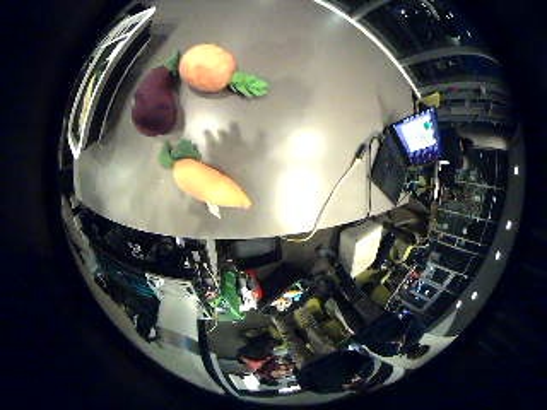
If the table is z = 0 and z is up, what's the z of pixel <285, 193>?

about 0.000 metres

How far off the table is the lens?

about 0.279 metres

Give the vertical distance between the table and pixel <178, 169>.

about 0.054 metres

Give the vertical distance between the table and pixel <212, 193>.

about 0.059 metres

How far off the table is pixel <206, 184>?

about 0.060 metres

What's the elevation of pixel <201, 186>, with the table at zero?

about 0.061 metres

